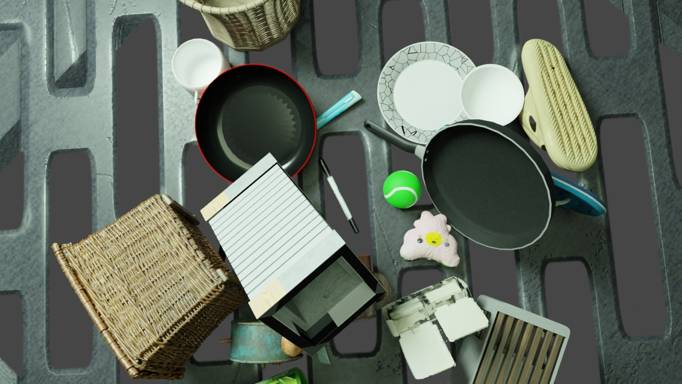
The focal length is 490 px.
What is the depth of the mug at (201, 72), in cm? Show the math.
Opposite edges: (216, 45), (179, 84)
Physical span ≈ 9.5 cm
Span in pixels = √((216 - 179)² + (84 - 45)²) = 54 px
Depth = focal length · physical span / span in pixels = 490 · 9.5 / 54 = 86.2 cm
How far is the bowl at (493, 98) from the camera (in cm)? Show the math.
Opposite edges: (461, 95), (524, 95)
Physical span ≈ 11.1 cm
Span in pixels = 524 - 461 = 63 px
Depth = focal length · physical span / span in pixels = 490 · 11.1 / 63 = 86.3 cm
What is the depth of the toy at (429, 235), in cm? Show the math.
Opposite edges: (400, 247), (457, 247)
Physical span ≈ 9.8 cm
Span in pixels = 457 - 400 = 57 px
Depth = focal length · physical span / span in pixels = 490 · 9.8 / 57 = 84.2 cm
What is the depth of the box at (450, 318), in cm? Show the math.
Opposite edges: (402, 351), (483, 310)
Physical span ≈ 14.2 cm
Span in pixels = √((483 - 402)² + (351 - 310)²) = 91 px
Depth = focal length · physical span / span in pixels = 490 · 14.2 / 91 = 76.5 cm
